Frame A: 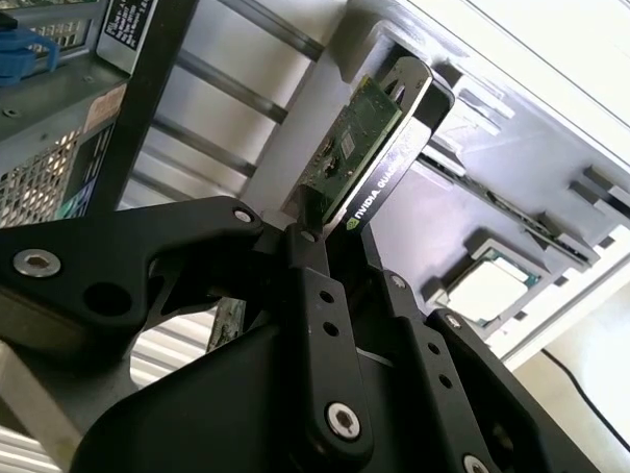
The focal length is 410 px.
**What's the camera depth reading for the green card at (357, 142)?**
0.134 m.

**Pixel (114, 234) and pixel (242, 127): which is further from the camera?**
Pixel (242, 127).

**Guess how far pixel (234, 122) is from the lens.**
0.235 m.

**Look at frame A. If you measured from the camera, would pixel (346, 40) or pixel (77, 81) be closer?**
Pixel (77, 81).

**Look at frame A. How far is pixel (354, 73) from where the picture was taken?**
0.206 m.

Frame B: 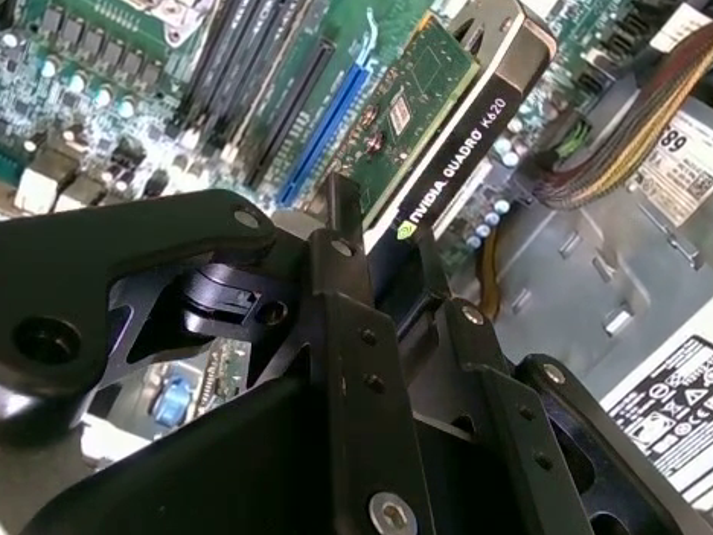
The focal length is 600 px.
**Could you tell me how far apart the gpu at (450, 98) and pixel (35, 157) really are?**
0.267 m.

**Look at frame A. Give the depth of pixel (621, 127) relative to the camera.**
0.237 m.

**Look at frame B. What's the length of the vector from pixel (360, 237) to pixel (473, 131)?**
0.032 m.

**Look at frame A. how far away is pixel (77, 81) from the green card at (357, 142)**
0.121 m.

